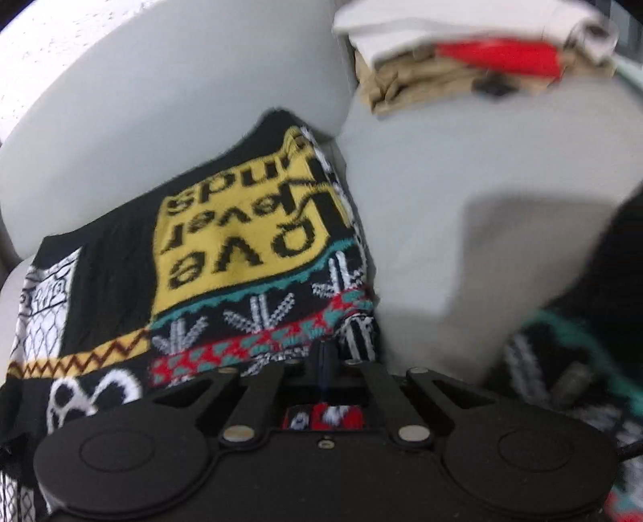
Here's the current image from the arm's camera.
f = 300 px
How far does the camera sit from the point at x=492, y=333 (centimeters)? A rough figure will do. 12
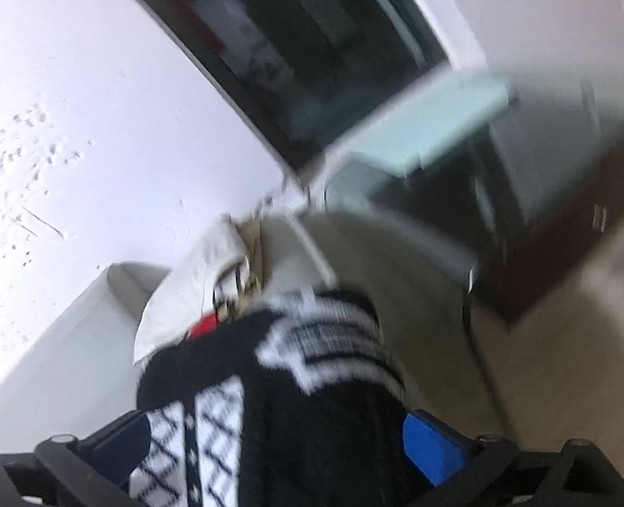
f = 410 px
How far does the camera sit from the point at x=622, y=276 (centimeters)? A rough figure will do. 45
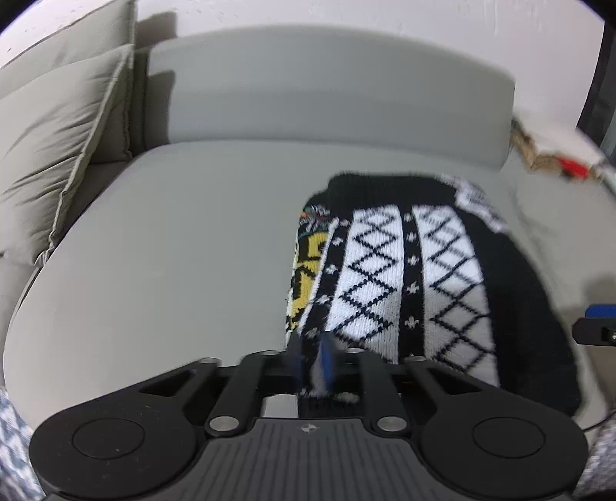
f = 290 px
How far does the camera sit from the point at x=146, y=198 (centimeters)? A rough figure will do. 42
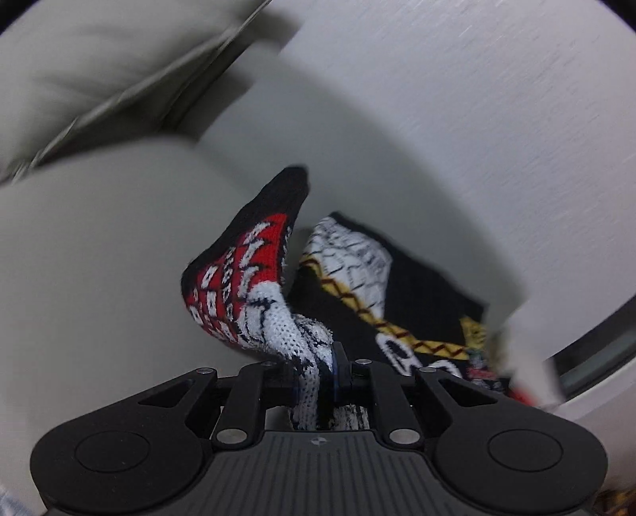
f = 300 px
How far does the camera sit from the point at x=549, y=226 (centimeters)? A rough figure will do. 62
